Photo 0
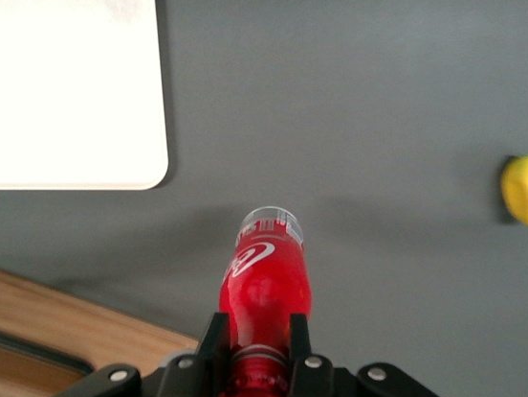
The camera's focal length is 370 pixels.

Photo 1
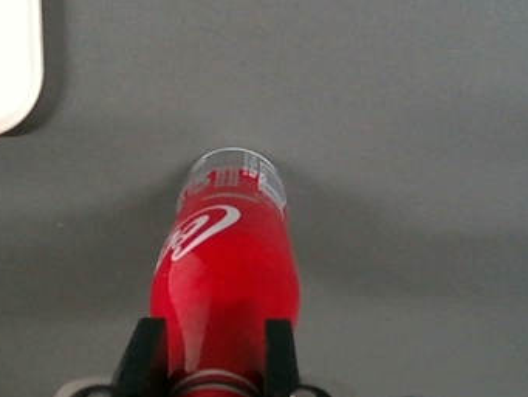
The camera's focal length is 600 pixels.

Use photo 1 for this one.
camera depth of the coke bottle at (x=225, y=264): 19 centimetres.
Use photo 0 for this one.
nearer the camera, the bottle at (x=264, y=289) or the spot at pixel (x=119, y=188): The bottle at (x=264, y=289).
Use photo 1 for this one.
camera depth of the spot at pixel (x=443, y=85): 29 centimetres.
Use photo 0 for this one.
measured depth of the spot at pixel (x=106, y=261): 46 centimetres.
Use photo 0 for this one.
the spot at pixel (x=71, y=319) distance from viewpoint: 43 centimetres.
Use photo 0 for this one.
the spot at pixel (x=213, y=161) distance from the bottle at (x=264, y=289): 27 centimetres.
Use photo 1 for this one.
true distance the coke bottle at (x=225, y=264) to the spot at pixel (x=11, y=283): 18 centimetres.
